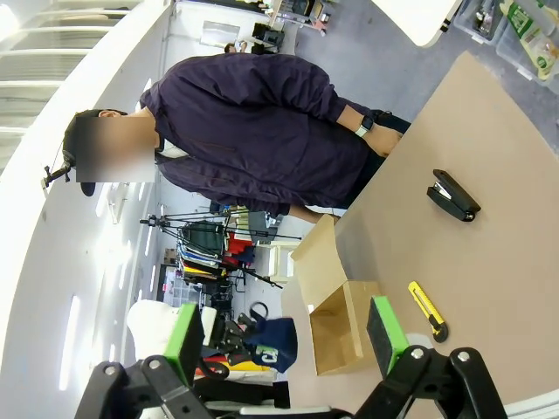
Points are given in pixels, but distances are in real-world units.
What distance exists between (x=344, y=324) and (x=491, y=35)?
1.496m

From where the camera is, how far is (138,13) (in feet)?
11.445

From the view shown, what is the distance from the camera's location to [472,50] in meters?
1.331

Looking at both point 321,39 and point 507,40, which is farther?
point 321,39

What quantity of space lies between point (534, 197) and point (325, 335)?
66.3 centimetres

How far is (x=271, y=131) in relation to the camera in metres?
0.839

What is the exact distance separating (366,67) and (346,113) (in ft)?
6.568

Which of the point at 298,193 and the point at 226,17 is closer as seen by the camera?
the point at 298,193

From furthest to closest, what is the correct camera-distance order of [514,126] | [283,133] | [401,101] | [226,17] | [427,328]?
[226,17]
[401,101]
[283,133]
[427,328]
[514,126]

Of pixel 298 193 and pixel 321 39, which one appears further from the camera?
pixel 321 39

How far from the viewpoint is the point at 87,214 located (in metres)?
3.406

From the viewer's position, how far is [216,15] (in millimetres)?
4171

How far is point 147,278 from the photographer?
214.36 inches

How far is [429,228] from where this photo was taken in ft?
1.901

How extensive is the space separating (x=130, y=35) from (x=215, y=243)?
3007 mm

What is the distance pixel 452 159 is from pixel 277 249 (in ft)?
9.146

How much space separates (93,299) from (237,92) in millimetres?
4175

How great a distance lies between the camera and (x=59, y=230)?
8.718 ft

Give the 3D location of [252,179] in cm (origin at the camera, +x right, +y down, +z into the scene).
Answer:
(-7.9, -11.0, 93.0)

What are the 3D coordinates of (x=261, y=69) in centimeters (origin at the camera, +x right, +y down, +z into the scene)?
(-4.5, -37.4, 74.5)

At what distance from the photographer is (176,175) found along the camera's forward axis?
94.0 centimetres

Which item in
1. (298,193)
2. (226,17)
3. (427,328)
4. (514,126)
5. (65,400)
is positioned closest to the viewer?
(514,126)

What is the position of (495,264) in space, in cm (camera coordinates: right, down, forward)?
(34.2, 7.7, 41.5)
